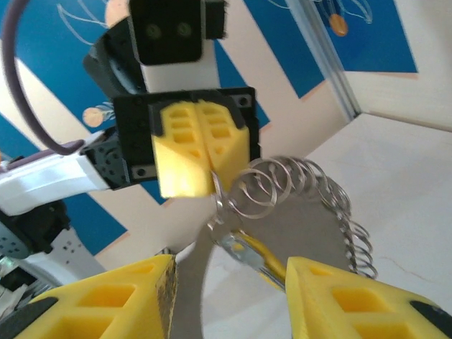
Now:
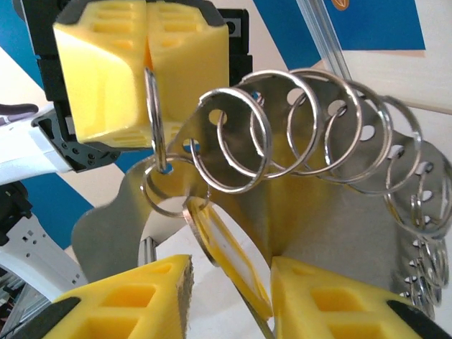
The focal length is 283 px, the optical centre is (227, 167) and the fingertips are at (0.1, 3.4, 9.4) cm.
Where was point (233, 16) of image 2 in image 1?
[245, 93]
